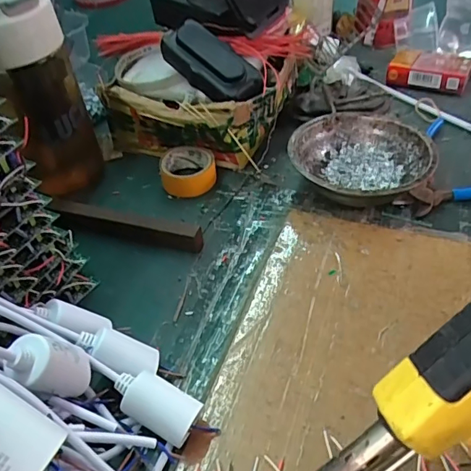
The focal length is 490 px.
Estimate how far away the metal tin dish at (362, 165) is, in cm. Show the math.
Opposite edges: (286, 149), (437, 166)
Actual size ≈ 14.0 cm
Size in the image = √((437 − 286)² + (166 − 149)²) = 152 px
Depth = focal length × actual size ÷ size in the image = 490 × 14.0 ÷ 152 = 45.1 cm
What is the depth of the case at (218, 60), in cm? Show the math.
Opposite edges: (170, 31), (249, 99)
Actual size ≈ 10.2 cm
Size in the image = √((249 − 170)² + (99 − 31)²) = 104 px
Depth = focal length × actual size ÷ size in the image = 490 × 10.2 ÷ 104 = 48.1 cm
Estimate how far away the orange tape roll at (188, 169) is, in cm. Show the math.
Opposite edges: (159, 172), (216, 172)
Actual size ≈ 5.6 cm
Size in the image = 216 − 159 = 57 px
Depth = focal length × actual size ÷ size in the image = 490 × 5.6 ÷ 57 = 48.1 cm
